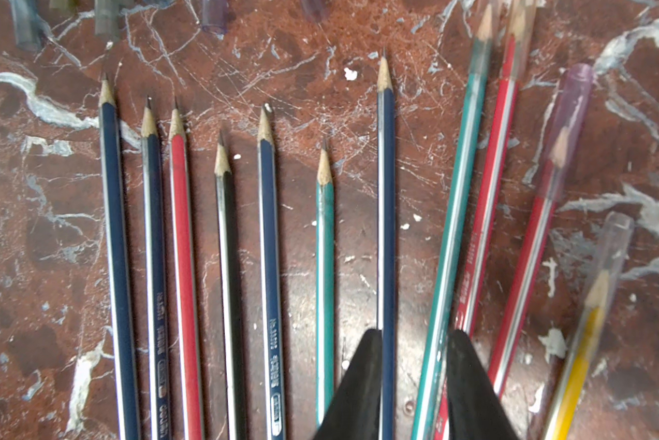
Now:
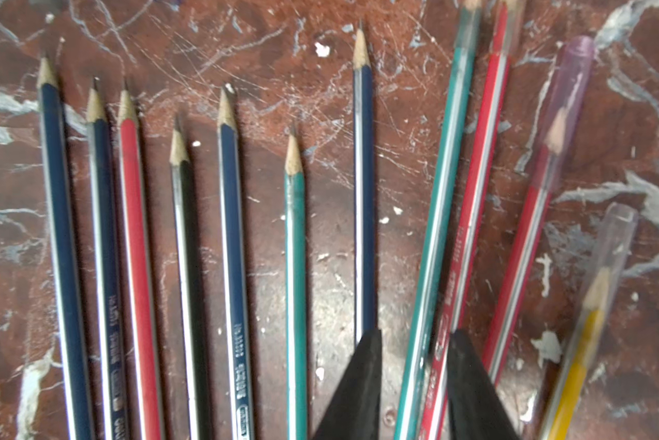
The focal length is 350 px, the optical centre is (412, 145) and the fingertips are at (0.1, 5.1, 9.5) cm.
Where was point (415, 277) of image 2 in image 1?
[433, 278]
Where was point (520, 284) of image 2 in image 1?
[528, 286]
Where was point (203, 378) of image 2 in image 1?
[239, 369]
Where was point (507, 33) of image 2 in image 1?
[515, 61]
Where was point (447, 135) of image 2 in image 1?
[461, 150]
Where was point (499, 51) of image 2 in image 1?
[508, 76]
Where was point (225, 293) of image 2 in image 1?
[261, 291]
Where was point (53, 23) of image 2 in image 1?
[112, 50]
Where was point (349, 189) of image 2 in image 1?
[373, 198]
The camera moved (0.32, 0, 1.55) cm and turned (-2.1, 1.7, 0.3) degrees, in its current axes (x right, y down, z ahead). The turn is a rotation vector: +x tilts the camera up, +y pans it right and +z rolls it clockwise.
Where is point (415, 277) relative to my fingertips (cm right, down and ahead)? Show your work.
Match in image 1: (433, 278)
Lens distortion: small
Corrected for the turn = (433, 278) rotated by (2.1, -1.7, -0.3) degrees = (423, 263)
Shift in y = 263 − 277 = -14 px
Pixels from centre = 263 − 145 = 118 px
Depth = (focal length × move down − pixels from centre × move ahead) ÷ shift = (350 × 0 − 118 × 1.55) ÷ (-14) = (0 − 182.9) ÷ (-14) = -182.9 ÷ (-14) = 13.1 cm
Right of the camera ≈ 0.1 cm
Down from the camera ≈ 4.6 cm
Offset = (right, down, depth) − fingertips = (0.1, 4.6, 13.1) − (0.1, 5.1, 9.5) = (0.0, -0.5, 3.6) cm
Is that point where the fingertips would close? no
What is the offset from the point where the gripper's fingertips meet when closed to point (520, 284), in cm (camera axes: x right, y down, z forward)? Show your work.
Match in image 1: (528, 286)
Lens distortion: small, but non-square pixels can throw off triangulation
Estimated depth ≈ 11.3 cm
Right of the camera ≈ 3.5 cm
Down from the camera ≈ 4.2 cm
Offset = (right, down, depth) − fingertips = (3.5, 4.2, 11.3) − (0.1, 5.1, 9.5) = (3.4, -0.9, 1.8) cm
Is that point where the fingertips would close? no
